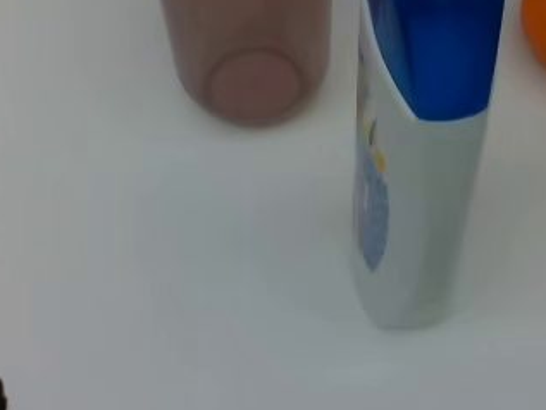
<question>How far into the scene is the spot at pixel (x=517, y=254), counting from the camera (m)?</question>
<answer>0.402</answer>
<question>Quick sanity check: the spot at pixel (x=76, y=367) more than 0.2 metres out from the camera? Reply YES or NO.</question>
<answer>YES.</answer>
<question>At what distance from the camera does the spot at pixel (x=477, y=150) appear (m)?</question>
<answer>0.291</answer>
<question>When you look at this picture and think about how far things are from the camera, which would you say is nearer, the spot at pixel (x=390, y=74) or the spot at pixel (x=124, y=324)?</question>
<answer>spot at pixel (x=390, y=74)</answer>
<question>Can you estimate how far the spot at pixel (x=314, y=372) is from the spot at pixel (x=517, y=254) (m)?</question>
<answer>0.092</answer>
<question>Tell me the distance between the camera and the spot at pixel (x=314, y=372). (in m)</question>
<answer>0.379</answer>
